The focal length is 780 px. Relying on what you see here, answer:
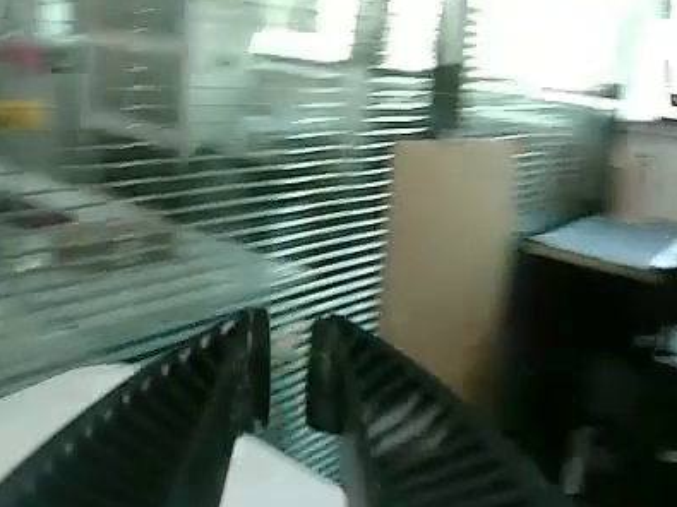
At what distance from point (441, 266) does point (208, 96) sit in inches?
24.96

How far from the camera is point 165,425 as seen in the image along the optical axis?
0.334 feet

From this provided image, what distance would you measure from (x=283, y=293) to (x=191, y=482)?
102.4 centimetres

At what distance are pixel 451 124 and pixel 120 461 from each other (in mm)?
1310

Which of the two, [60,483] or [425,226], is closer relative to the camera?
[60,483]

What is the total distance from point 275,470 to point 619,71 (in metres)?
1.499

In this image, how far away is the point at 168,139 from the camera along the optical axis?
2.969 ft

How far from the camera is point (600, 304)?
5.786 feet

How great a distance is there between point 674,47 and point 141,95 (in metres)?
1.391

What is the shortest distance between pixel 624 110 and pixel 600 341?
564 millimetres

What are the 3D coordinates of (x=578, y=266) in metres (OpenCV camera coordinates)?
(0.526, 0.026, 1.757)

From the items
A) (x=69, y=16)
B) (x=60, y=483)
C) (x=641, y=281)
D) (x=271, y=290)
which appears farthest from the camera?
(x=641, y=281)

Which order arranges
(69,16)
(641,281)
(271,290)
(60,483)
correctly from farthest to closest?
1. (641,281)
2. (271,290)
3. (69,16)
4. (60,483)

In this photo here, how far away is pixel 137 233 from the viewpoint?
2.952 feet

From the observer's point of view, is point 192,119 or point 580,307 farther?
point 580,307

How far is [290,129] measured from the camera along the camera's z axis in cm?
106.0

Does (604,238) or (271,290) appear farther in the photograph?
(604,238)

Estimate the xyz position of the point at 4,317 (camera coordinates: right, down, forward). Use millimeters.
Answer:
(-347, 67, 798)

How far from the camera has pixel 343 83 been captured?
112.4 cm

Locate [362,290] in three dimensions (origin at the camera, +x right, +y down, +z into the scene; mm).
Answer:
(38, 59, 1257)

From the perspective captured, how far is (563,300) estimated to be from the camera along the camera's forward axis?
1806mm

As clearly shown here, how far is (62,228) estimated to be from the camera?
0.821 m

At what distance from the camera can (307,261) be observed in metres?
1.146
